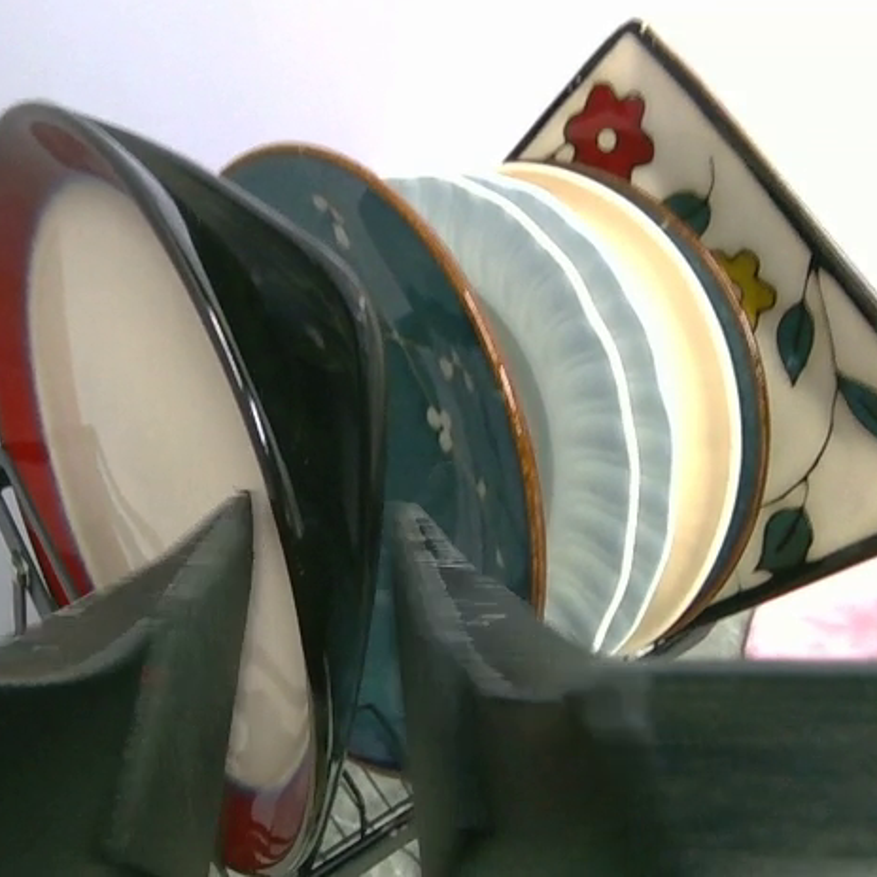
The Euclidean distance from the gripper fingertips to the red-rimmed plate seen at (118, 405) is 115 millimetres.
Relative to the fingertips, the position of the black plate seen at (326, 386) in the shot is higher.
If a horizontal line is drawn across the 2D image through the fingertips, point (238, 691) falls below it.
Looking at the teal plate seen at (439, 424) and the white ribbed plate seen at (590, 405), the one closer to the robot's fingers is the teal plate.
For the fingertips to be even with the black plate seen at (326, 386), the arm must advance 8 millimetres.
